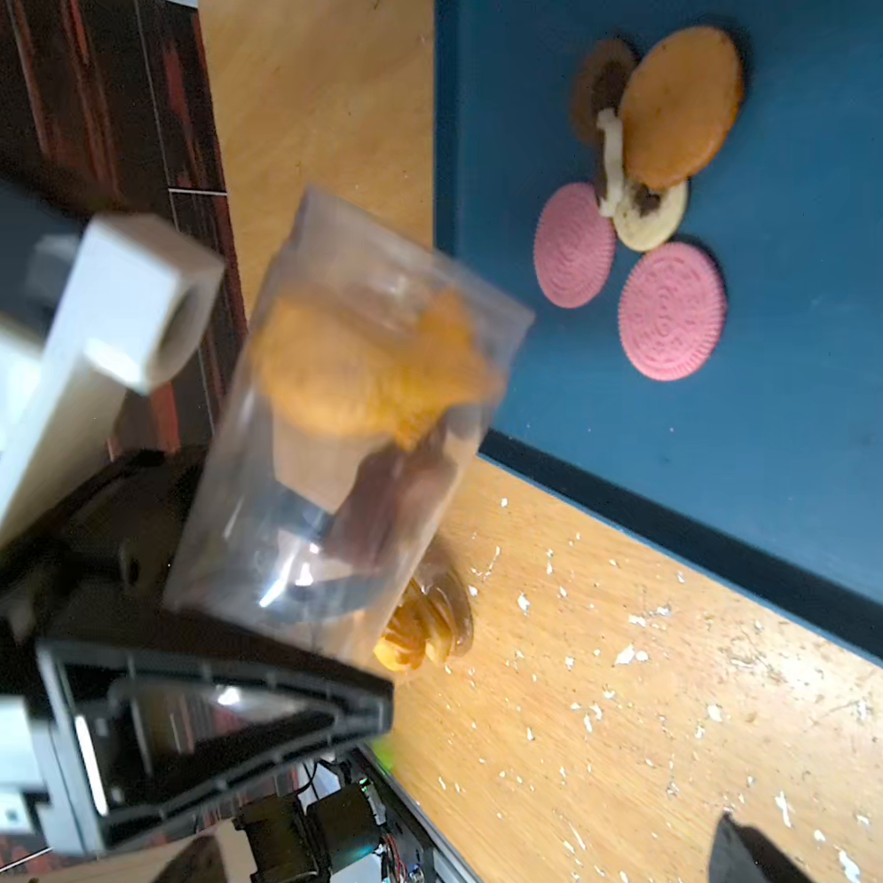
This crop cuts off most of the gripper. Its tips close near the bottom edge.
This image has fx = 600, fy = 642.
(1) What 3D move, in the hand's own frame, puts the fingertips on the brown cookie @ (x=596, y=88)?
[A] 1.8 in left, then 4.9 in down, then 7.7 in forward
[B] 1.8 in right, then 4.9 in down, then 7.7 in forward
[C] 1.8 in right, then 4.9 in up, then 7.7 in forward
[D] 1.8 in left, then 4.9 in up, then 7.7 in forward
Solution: C
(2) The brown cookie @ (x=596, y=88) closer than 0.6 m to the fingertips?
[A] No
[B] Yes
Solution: B
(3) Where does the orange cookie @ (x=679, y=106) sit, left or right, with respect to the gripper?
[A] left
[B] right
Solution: B
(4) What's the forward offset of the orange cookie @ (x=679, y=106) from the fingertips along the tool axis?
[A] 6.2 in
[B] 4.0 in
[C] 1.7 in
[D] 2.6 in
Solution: A
